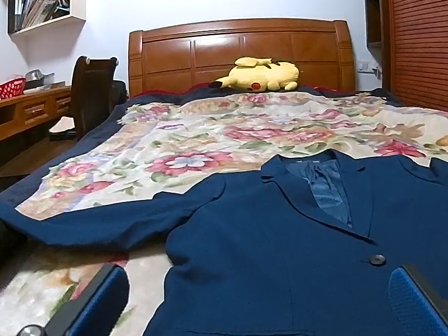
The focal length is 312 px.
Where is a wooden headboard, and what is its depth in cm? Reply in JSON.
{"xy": [237, 48], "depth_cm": 182.2}
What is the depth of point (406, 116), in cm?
100.4
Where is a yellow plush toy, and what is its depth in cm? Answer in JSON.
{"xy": [259, 75], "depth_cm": 166.5}
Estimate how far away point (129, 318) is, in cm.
26.2
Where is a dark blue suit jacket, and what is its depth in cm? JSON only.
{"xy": [278, 286], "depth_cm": 28.9}
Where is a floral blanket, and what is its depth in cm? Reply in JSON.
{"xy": [222, 140], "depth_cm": 93.2}
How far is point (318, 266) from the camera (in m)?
0.318
